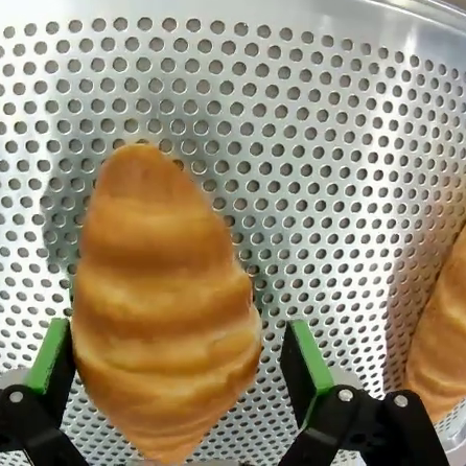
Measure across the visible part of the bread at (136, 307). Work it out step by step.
True size ≈ 6.3 cm
Endpoints: (70, 323), (251, 280)
Size in the image = √((251 − 70)² + (323 − 280)²) = 186 px
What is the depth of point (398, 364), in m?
0.181
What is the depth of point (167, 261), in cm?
10.9
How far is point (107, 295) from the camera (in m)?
0.111
